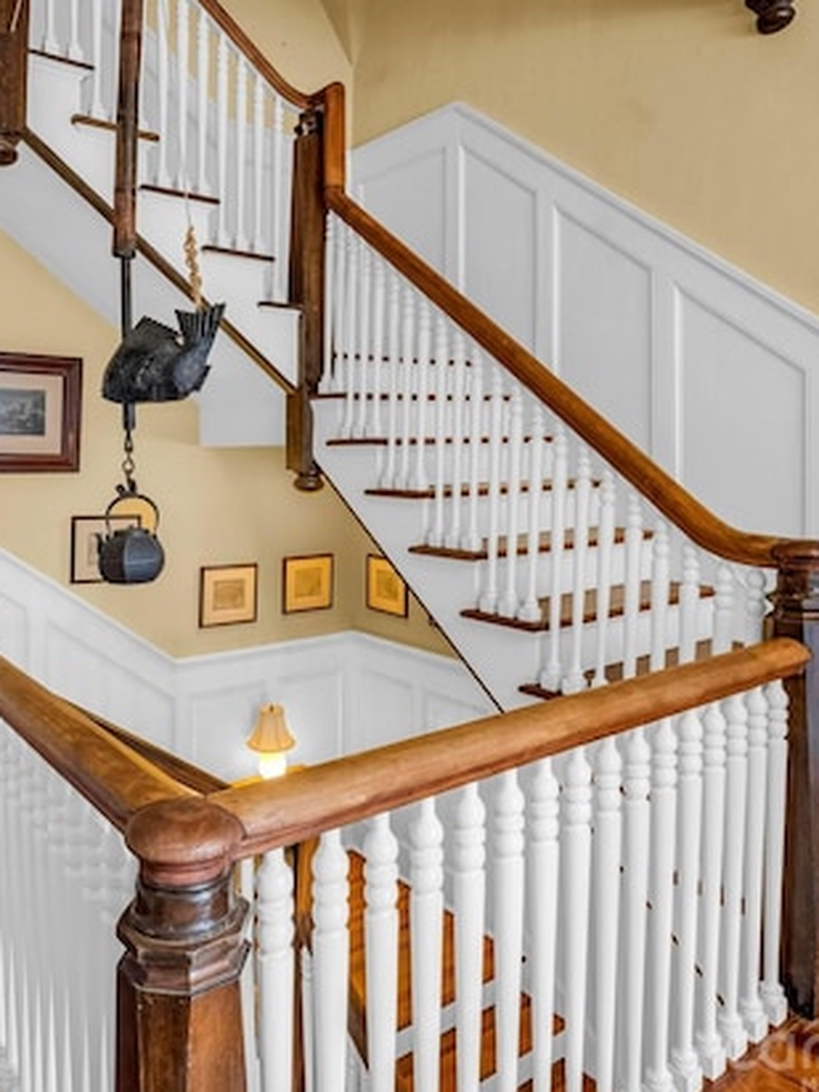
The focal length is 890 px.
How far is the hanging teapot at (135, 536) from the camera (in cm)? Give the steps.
Opposite edges: (130, 486), (130, 586)
Real span: about 26.9 cm
Apparent span = 586 - 486 = 100 px
Distance from the camera = focal length * real span / apparent span = 890 * 26.9 / 100 = 239.4 cm
